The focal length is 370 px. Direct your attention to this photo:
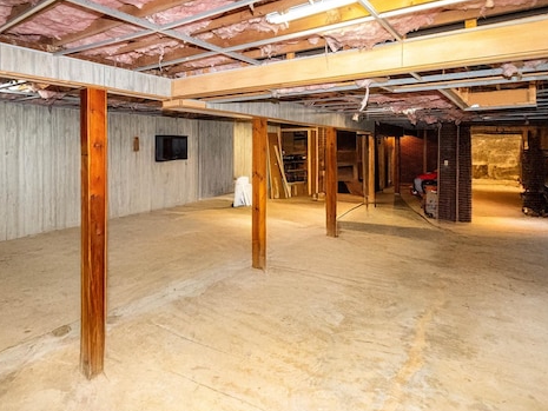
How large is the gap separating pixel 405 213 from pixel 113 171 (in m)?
6.23

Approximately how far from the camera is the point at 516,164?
15711 mm

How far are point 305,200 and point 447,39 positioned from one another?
818cm

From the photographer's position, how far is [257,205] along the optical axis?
453 cm

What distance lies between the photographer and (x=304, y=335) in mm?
2968

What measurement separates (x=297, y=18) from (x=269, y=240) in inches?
166

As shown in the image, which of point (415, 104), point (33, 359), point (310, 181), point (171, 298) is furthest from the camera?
point (310, 181)

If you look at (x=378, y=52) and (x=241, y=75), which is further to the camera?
(x=241, y=75)

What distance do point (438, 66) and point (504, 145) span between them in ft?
54.0

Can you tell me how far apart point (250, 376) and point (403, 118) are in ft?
20.2

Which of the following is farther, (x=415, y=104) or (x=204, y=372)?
(x=415, y=104)

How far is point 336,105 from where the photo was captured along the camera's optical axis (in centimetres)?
518

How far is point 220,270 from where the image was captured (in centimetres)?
437

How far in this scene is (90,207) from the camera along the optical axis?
7.81ft

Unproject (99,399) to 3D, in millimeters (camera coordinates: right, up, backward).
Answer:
(-1016, -1129, -2216)

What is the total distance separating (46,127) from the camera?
610cm

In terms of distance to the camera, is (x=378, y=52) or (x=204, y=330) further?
(x=204, y=330)

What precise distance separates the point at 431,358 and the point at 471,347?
366 millimetres

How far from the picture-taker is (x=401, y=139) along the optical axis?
13526mm

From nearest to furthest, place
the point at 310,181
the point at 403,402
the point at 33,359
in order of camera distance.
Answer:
1. the point at 403,402
2. the point at 33,359
3. the point at 310,181

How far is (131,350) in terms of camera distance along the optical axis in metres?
2.75

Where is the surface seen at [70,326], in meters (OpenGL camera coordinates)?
(-1.60, -0.95, -2.96)

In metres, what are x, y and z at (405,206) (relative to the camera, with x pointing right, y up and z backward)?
(3.28, -0.02, -9.36)
